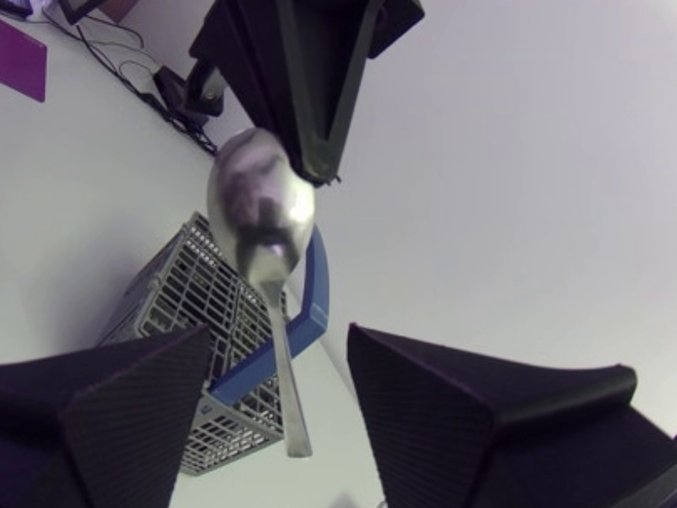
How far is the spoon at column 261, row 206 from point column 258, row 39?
4.8 cm

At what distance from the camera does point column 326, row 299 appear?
24.6 cm

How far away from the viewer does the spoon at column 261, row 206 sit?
9.2 cm

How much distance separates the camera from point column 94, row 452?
5.0 cm

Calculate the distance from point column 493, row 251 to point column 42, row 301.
70.4 cm

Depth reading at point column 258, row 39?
9.2 cm

